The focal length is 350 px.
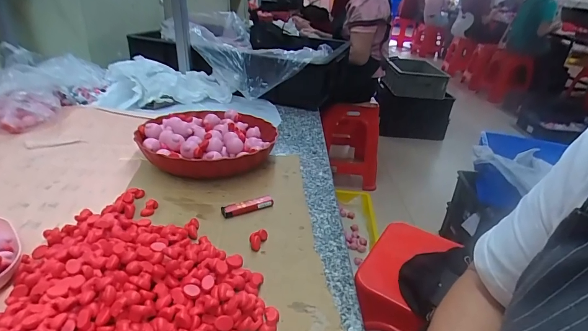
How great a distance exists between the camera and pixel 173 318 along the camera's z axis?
0.32 metres

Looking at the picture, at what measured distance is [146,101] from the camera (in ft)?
2.76

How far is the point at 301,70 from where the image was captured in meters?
0.89

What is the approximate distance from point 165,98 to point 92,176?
1.086 feet

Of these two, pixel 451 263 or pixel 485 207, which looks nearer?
pixel 451 263

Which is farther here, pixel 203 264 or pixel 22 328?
pixel 203 264

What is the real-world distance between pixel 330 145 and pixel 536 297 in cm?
226.5

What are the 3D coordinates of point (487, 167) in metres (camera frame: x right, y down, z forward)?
(0.731, 0.008, 1.303)

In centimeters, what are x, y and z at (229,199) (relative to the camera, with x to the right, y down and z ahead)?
(-9.8, 5.3, 52.9)

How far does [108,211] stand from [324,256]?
0.946 feet

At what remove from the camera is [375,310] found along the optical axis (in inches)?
29.13

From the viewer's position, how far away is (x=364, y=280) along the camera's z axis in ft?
2.43

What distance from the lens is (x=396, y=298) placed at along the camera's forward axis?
2.293 ft

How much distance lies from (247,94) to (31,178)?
50.3cm

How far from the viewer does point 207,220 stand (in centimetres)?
47.8

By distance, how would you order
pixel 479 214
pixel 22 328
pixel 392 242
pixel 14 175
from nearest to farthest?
pixel 22 328, pixel 14 175, pixel 392 242, pixel 479 214

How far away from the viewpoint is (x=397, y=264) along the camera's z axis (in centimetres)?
77.1

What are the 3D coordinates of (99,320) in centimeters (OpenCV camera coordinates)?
(-17.1, 13.6, 30.4)

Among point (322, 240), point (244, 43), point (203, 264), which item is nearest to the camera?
point (203, 264)

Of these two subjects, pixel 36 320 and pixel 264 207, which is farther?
pixel 264 207

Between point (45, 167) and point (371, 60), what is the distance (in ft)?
5.24

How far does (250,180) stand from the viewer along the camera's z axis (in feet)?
1.88

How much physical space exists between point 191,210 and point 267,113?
1.534 feet
